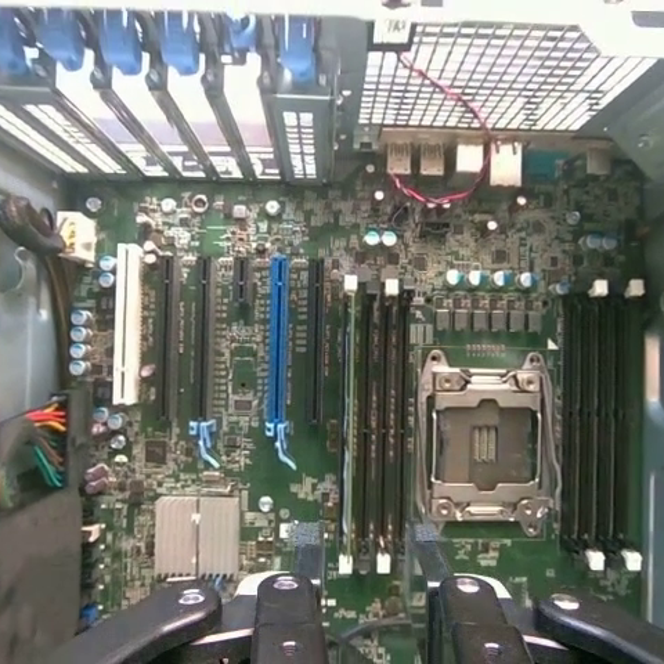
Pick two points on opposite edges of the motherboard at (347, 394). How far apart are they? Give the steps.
Physical size ≈ 26.8 cm
Edge pixels: (95, 404), (577, 386)
Size in the image = √((577 - 95)² + (404 - 386)²) = 482 px
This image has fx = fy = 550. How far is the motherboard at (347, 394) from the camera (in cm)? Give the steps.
Depth = focal length · physical size / size in the image = 550 · 26.8 / 482 = 30.6 cm
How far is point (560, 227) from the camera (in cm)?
31.1
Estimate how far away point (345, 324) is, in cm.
30.4
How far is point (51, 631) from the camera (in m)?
0.248
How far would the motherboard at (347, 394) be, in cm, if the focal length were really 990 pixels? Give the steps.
Depth = focal length · physical size / size in the image = 990 · 26.8 / 482 = 55.0 cm
